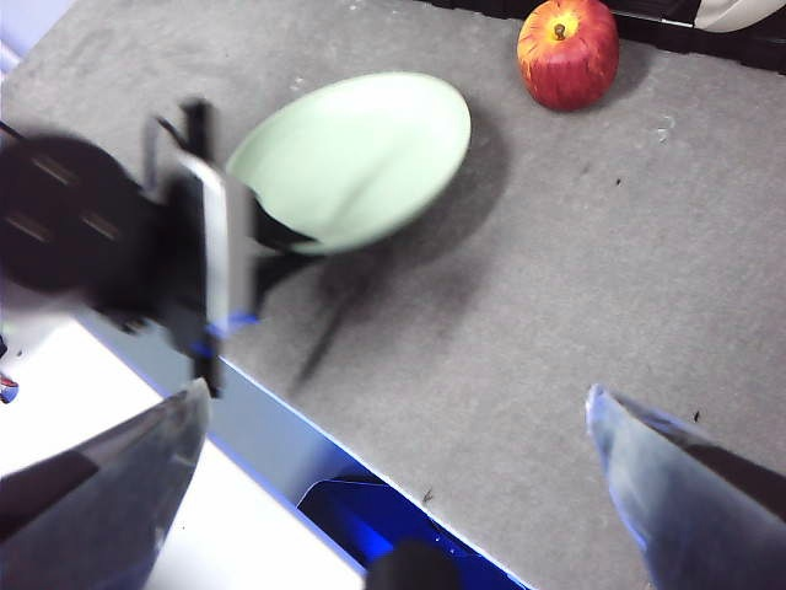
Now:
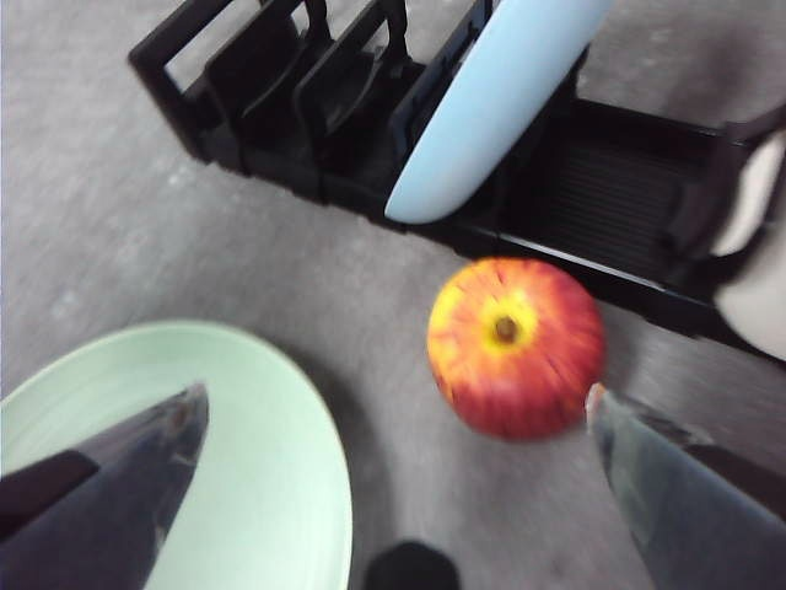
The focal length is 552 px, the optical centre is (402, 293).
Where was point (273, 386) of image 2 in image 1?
[427, 103]
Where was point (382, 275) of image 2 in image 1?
[491, 44]
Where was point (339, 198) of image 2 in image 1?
[463, 0]
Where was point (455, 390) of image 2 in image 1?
[531, 65]
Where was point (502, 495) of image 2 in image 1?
[558, 142]
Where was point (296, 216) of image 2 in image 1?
[434, 18]
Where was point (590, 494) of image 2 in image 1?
[608, 136]
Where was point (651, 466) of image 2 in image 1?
on the gripper
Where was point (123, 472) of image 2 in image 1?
on the gripper
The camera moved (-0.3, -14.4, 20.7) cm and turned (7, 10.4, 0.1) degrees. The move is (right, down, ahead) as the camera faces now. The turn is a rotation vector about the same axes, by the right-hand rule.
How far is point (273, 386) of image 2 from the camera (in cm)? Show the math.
In image 1: (427, 103)
Lens distortion: small
Corrected for the turn = (427, 103) rotated by (-7, -10.4, -0.1) degrees = (327, 175)
Shift in y = 175 - 386 = -211 px
Pixels from centre = 175 - 293 = -118 px
Depth = (focal length * move down - pixels from centre * move ahead) / shift = (552 * (-14.4) - (-118) * 20.7) / (-211) = (-7948.8 - (-2442.6)) / (-211) = -5506.2 / (-211) = 26.1 cm
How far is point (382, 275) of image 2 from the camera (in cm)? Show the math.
In image 1: (491, 44)
Lens distortion: small
Corrected for the turn = (491, 44) rotated by (-7, -10.4, -0.1) degrees = (388, 124)
Shift in y = 124 - 275 = -151 px
Pixels from centre = 124 - 293 = -169 px
Depth = (focal length * move down - pixels from centre * move ahead) / shift = (552 * (-14.4) - (-169) * 20.7) / (-151) = (-7948.8 - (-3498.3)) / (-151) = -4450.5 / (-151) = 29.5 cm
